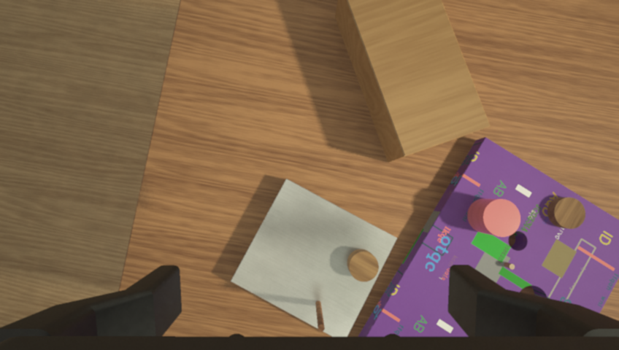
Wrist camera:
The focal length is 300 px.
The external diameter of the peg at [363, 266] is 2 cm.
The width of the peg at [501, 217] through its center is 3 cm.
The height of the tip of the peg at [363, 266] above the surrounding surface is 1 cm.
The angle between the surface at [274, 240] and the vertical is 90°.
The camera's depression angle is 86°.
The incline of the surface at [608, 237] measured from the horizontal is 0°.
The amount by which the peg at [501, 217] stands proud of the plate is 2 cm.
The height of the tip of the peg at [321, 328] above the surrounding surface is 4 cm.
